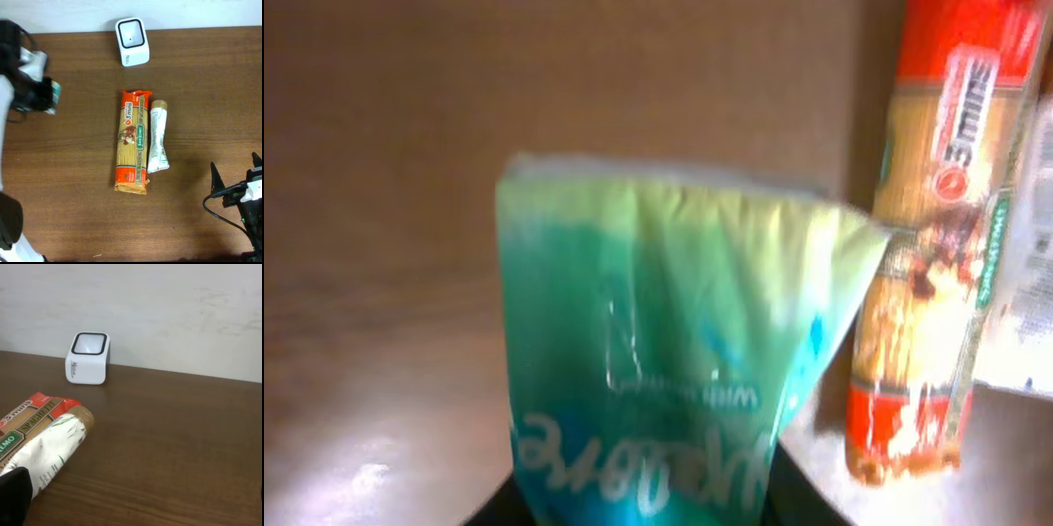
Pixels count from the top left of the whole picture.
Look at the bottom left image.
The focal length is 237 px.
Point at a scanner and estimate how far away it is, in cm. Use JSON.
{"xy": [88, 357], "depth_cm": 52.2}
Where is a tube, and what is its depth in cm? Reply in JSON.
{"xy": [54, 447], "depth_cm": 30.1}
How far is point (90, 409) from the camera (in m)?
0.456
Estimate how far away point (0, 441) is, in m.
0.303
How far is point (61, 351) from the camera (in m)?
0.673
